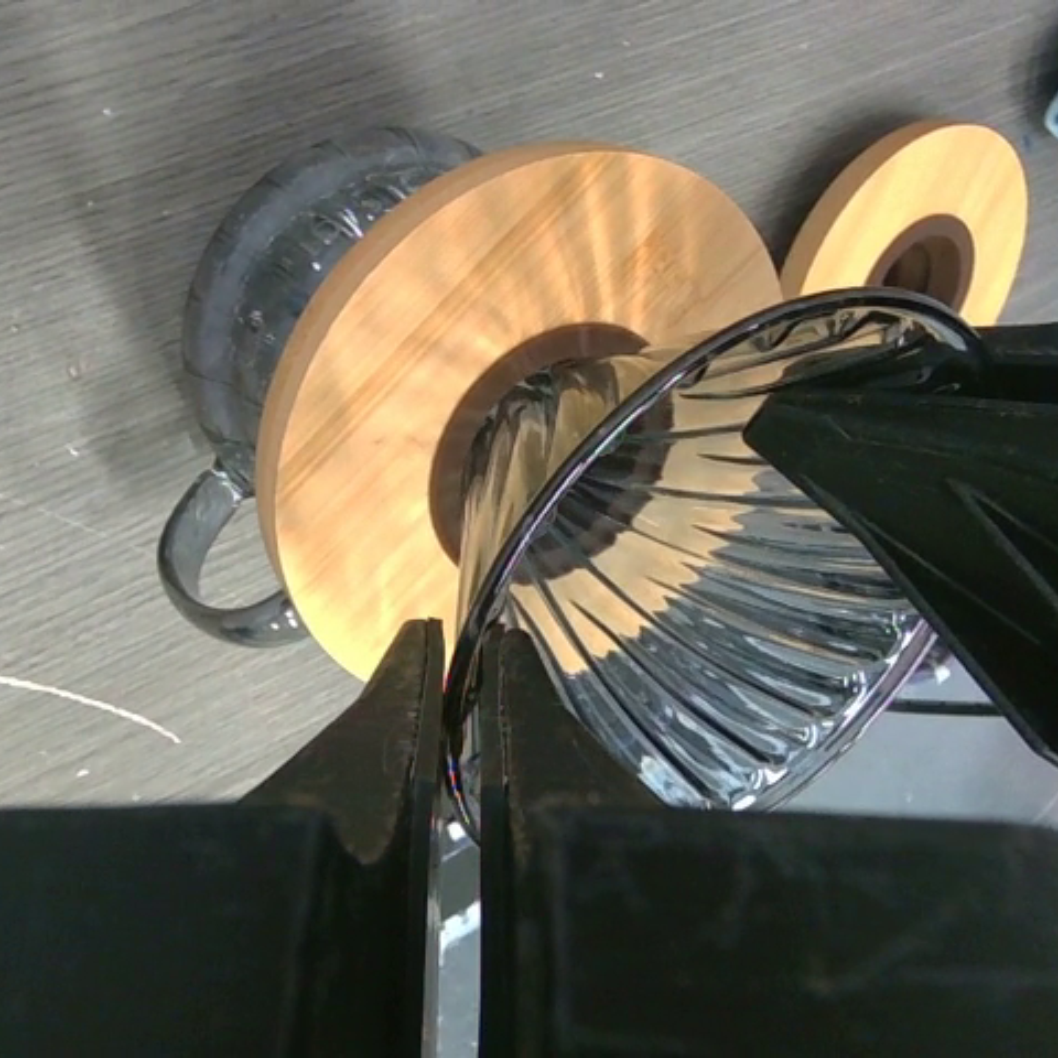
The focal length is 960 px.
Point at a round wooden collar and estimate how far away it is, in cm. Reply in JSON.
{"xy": [569, 252], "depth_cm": 16.8}
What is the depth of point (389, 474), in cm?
17.4
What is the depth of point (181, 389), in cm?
25.9
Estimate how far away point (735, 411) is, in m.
0.175
